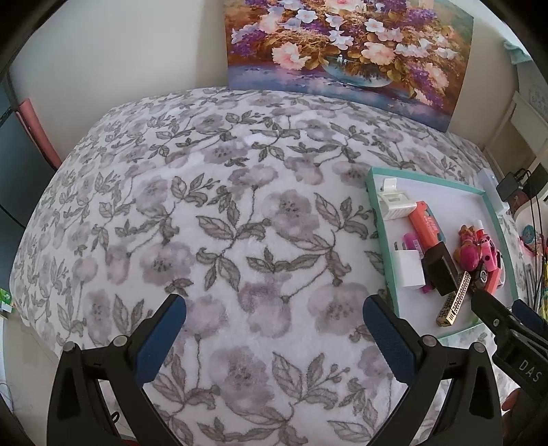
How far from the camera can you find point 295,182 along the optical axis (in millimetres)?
284

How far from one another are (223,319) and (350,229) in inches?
7.17

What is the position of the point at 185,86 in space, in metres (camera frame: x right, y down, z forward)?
(-0.270, -0.459, 0.485)

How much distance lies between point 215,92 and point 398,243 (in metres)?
0.53

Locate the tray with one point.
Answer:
(374, 205)

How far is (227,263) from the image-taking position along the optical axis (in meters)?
0.23

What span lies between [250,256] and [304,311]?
85 mm

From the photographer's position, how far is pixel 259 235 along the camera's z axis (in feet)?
0.81

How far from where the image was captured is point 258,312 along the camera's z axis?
8.11 inches

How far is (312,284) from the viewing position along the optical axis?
0.22m

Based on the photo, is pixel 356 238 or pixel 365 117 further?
pixel 365 117

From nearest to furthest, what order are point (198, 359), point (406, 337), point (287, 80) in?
point (406, 337)
point (198, 359)
point (287, 80)

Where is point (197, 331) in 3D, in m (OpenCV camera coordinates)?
(-0.080, 0.101, 0.195)

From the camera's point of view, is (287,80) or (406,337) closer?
(406,337)

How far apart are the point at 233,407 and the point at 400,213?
30.1cm

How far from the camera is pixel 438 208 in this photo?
0.853ft

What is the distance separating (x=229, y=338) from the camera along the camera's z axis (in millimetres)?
193

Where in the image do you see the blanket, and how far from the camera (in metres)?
(206, 205), 0.269 metres

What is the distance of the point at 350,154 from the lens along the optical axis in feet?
1.01
